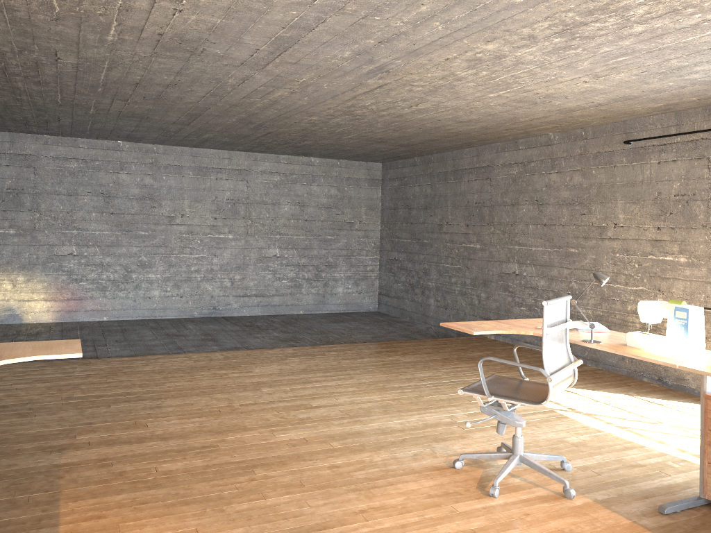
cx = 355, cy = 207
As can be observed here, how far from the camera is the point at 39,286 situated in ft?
27.7

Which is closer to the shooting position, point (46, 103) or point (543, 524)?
point (543, 524)

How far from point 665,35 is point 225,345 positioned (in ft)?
18.6

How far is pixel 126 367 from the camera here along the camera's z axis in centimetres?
569

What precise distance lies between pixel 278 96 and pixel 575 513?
3948 millimetres

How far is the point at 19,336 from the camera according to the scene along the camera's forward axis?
7.40m

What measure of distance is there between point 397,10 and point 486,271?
210 inches

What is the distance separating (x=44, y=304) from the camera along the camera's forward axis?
27.8ft

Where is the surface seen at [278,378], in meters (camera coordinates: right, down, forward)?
(-0.68, 1.53, 5.45)

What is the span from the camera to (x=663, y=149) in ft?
18.7

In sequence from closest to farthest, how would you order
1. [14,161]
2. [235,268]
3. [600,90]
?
1. [600,90]
2. [14,161]
3. [235,268]

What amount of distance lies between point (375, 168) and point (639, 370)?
19.2 feet

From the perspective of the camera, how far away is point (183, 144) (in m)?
9.07

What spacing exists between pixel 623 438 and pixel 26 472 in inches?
144

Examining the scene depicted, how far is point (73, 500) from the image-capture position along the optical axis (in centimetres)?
296

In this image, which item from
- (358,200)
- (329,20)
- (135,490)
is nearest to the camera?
(135,490)

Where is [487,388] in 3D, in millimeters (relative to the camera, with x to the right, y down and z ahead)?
(703, 970, 3276)

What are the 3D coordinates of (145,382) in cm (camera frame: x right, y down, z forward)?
(-177, 148, 517)

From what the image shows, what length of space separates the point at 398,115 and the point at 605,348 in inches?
135

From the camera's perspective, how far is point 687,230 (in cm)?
546

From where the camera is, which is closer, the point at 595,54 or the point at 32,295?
the point at 595,54

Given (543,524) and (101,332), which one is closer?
(543,524)

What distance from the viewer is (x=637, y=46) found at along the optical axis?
372 cm
